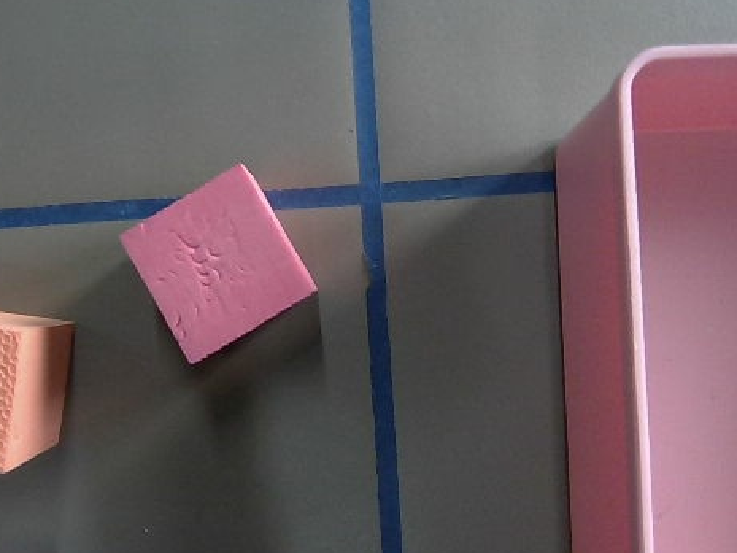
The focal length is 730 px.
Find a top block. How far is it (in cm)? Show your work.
Location: (219, 266)
Endpoints: (181, 199), (254, 327)
Size in pixels = sqrt((254 - 181)^2 + (327 - 199)^2) = 147 px
Actual size: about 6.1 cm
Depth = focal length * actual size / size in pixels = 730 * 6.1 / 147 = 30.3 cm
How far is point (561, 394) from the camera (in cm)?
34.8
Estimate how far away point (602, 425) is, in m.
0.287
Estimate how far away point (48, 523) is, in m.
0.364
